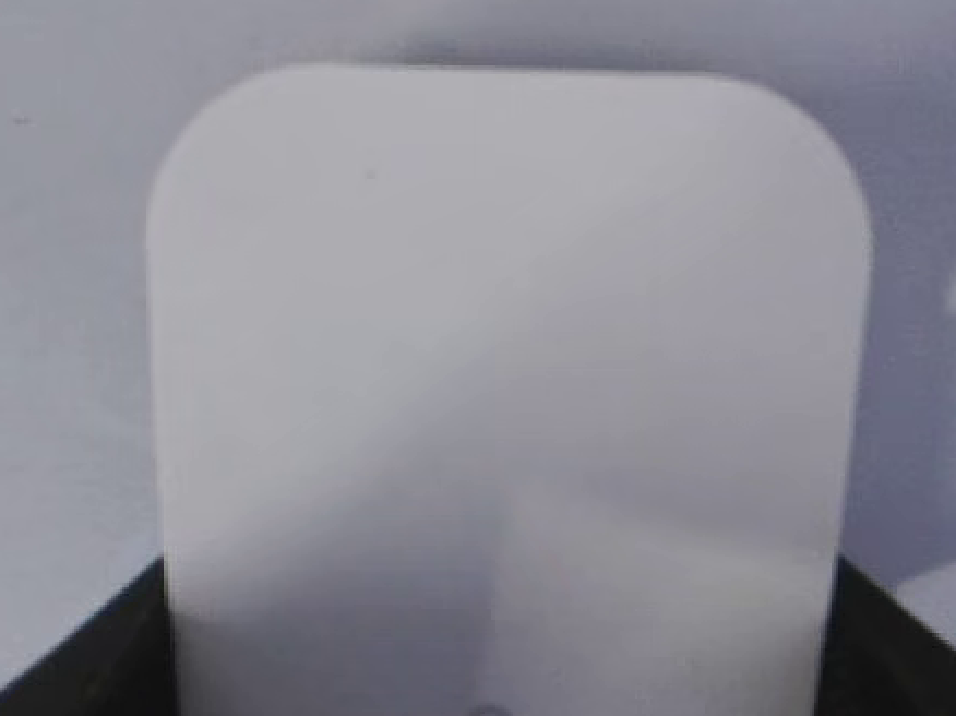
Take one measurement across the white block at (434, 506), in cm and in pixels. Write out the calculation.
Physical size ≈ 6.1 cm
Edge pixels: (160, 506), (841, 506)
Apparent size = 841 − 160 = 681 px
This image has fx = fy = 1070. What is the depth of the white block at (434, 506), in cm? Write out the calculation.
Distance from the camera = focal length × physical size / apparent size = 1070 × 6.1 / 681 = 9.6 cm
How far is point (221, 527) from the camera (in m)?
0.098
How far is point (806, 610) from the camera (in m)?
0.099
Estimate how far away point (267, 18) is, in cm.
11.8
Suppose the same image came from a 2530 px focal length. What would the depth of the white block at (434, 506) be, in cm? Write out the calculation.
Distance from the camera = focal length × physical size / apparent size = 2530 × 6.1 / 681 = 22.7 cm
